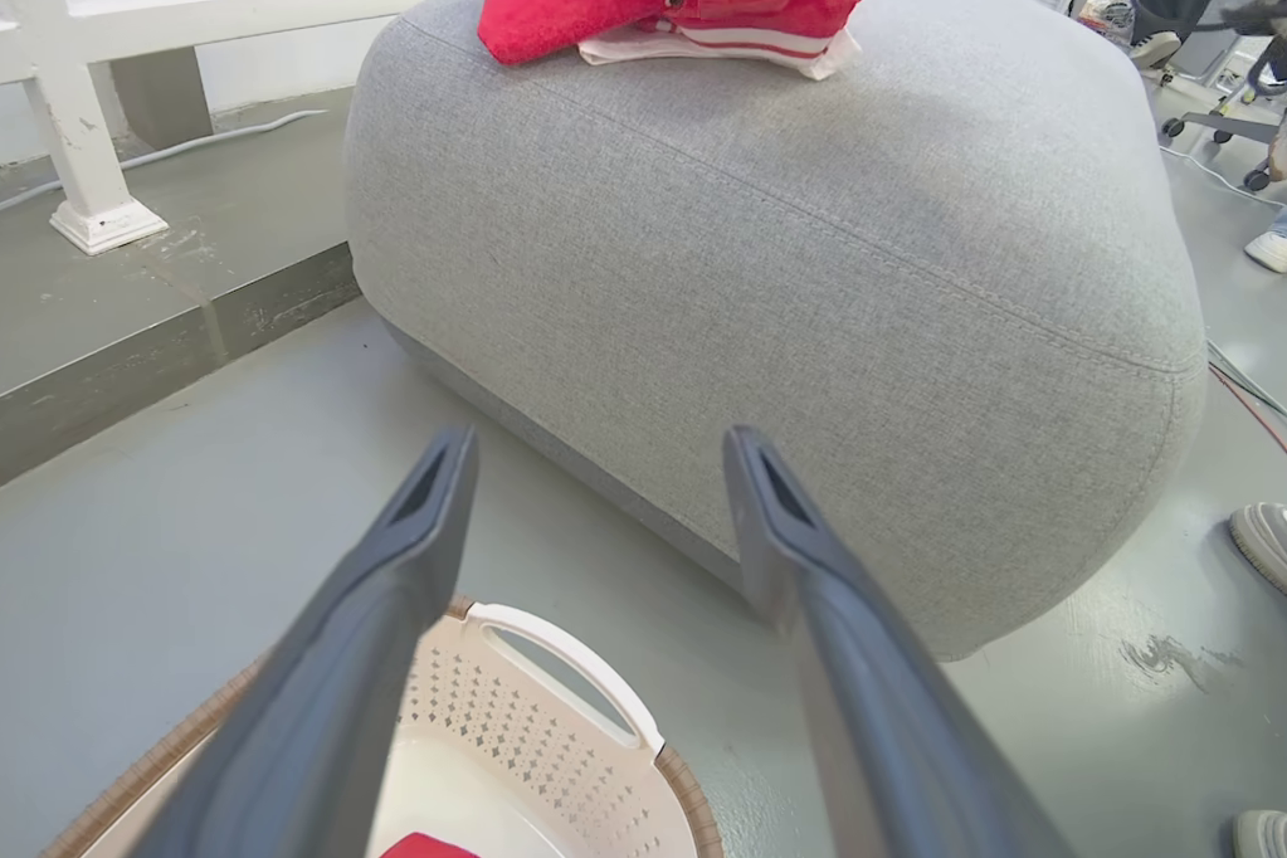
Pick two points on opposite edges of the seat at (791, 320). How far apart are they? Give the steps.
Physical size ≈ 50.3 cm
Edges: (386, 325), (1201, 315)
Size in pixels = √((1201 - 386)² + (325 - 315)²) = 815 px
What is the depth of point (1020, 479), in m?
0.28
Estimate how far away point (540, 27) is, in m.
0.33
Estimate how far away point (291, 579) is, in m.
0.45
